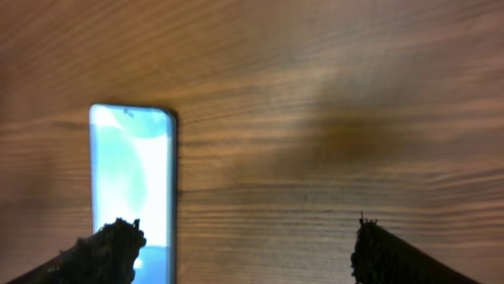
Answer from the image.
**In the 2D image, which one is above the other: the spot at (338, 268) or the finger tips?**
the finger tips

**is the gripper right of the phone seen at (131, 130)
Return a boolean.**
true

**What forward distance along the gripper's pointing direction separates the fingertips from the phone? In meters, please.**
0.097

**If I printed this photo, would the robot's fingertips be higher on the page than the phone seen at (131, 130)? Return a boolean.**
false

